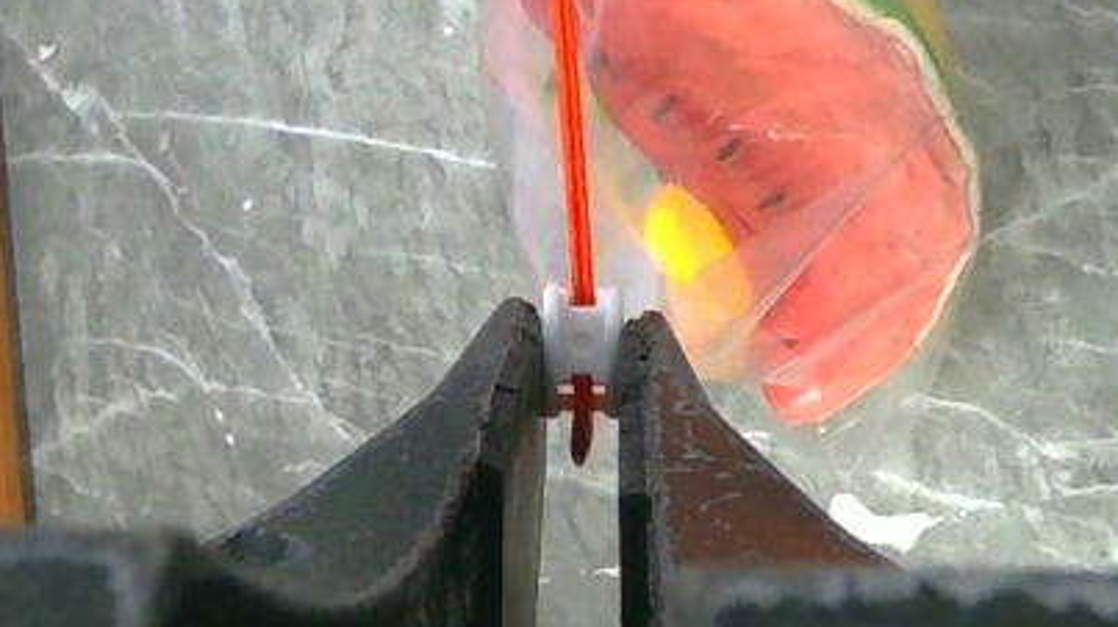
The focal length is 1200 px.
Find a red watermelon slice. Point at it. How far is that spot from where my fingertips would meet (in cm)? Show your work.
Where the fingertips would meet: at (591, 334), depth ~ 14.9 cm
Red watermelon slice: at (761, 54), depth ~ 22.2 cm
Ahead = object depth - fingertip depth = 22.2 - 14.9 = 7.3 cm
Right of the fingertips ~ 2.8 cm
Down from the fingertips ~ -4.3 cm
Distance = sqrt(ahead**2 + right**2 + down**2) = sqrt(7.3**2 + 2.8**2 + (-4.3)**2) = 8.9 cm
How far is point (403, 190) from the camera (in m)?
0.464
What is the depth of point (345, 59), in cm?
48.7
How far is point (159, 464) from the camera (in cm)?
47.0
